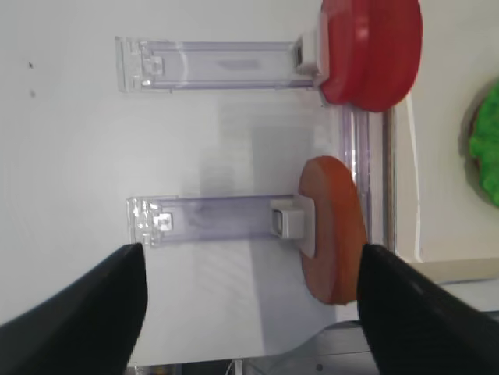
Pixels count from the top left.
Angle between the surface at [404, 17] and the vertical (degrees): 53°
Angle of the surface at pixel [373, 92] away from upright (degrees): 24°
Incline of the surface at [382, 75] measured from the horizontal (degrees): 54°
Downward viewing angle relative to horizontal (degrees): 81°
